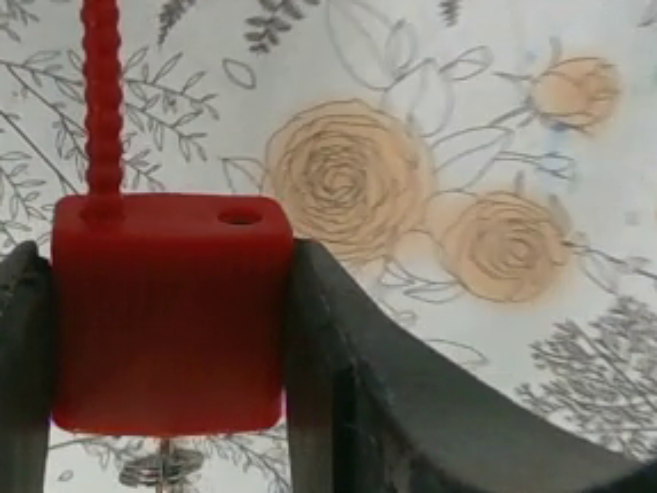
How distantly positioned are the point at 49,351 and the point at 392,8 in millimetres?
135

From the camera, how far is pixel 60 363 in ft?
0.432

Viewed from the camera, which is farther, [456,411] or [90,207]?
[90,207]

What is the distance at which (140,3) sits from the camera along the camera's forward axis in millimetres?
225

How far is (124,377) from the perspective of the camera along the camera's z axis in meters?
0.134

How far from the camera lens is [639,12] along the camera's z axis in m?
0.233

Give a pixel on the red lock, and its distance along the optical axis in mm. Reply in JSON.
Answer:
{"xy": [170, 358], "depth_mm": 134}

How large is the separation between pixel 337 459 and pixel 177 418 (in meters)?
0.048

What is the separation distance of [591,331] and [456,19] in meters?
0.081

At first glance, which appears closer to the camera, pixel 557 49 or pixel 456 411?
pixel 456 411

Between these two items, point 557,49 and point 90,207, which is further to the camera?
point 557,49

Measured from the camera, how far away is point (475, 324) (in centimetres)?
24.9

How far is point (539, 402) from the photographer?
0.836 feet

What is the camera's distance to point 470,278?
24.6 centimetres

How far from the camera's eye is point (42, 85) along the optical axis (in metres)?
0.229

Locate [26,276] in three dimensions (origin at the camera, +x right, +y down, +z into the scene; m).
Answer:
(-0.039, 0.004, 0.124)

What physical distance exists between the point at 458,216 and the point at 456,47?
0.040 metres

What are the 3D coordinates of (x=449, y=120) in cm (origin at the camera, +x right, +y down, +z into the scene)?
(2.7, -3.0, 23.6)
